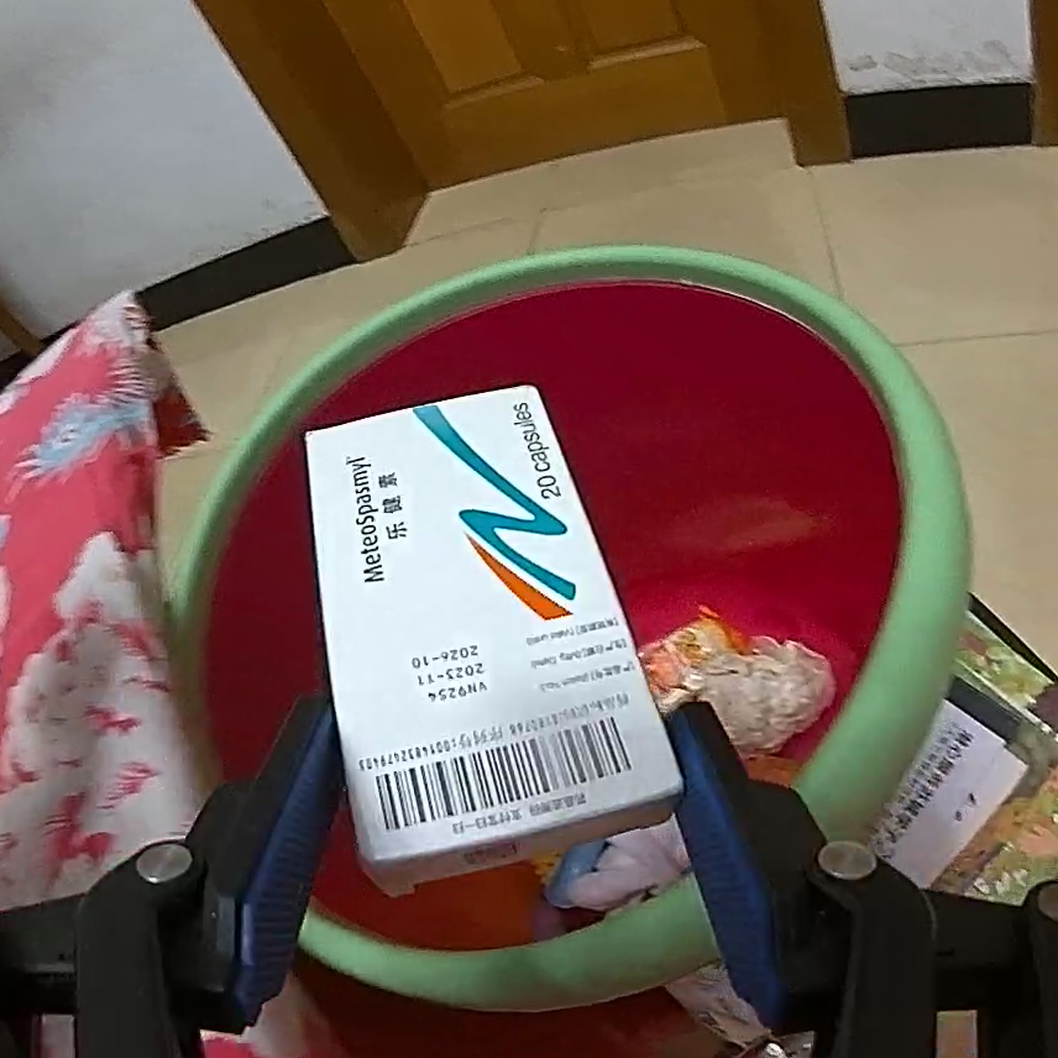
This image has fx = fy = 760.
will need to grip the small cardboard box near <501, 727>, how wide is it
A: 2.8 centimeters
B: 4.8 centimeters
B
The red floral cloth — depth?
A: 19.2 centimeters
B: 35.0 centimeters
A
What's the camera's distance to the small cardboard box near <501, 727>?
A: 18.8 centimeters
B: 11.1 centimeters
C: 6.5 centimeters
B
